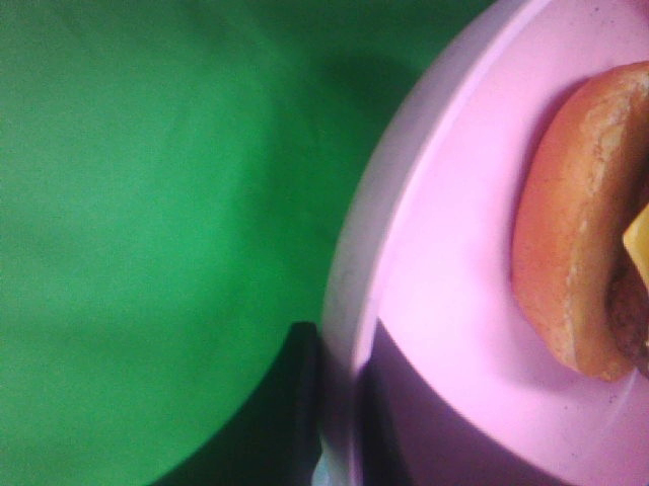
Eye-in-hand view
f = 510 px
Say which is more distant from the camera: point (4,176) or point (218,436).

point (4,176)

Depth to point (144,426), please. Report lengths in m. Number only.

0.189

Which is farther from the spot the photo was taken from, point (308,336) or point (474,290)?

point (474,290)

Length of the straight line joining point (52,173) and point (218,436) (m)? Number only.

0.117

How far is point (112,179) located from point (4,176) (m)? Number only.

0.029

